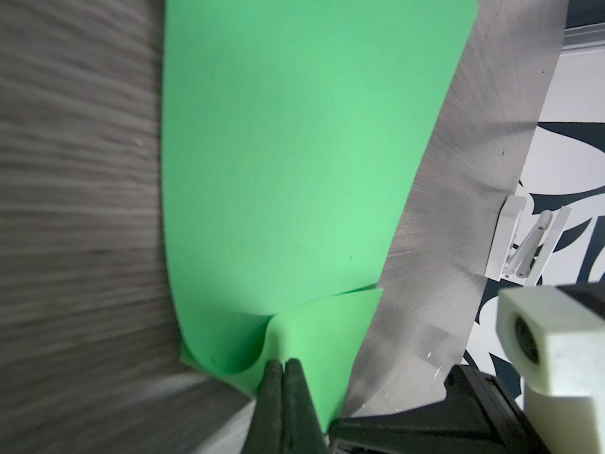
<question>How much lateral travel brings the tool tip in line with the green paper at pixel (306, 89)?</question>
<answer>right: 8mm</answer>
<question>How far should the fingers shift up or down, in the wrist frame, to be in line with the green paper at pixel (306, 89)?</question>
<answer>up: 87mm</answer>
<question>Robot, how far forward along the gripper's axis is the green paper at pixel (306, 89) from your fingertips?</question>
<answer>15mm</answer>
